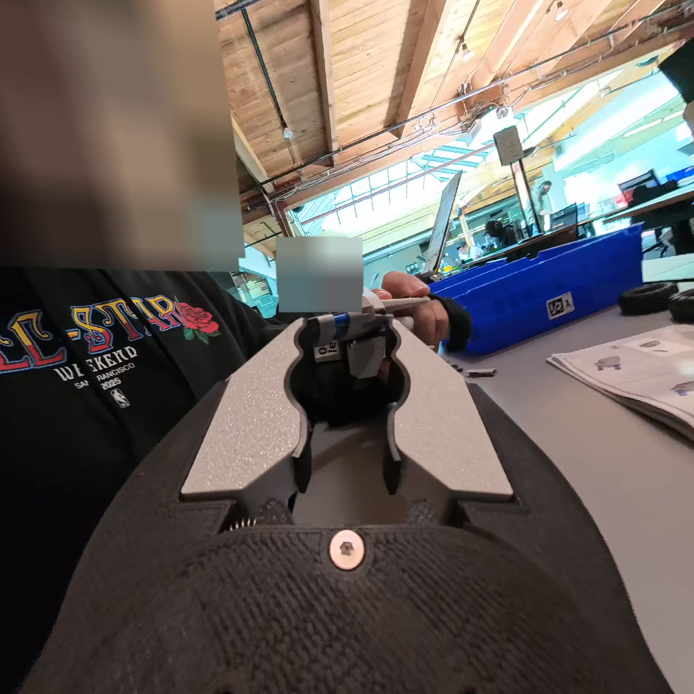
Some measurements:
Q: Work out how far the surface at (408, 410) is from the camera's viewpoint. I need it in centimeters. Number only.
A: 8.2
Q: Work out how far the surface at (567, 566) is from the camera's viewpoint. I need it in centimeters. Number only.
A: 5.1
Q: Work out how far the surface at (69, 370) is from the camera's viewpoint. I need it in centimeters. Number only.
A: 20.0
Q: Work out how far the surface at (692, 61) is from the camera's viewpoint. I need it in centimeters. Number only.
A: 122.7
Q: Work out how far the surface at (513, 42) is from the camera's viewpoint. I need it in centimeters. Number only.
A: 364.0
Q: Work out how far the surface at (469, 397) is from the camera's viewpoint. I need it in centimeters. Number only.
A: 8.7
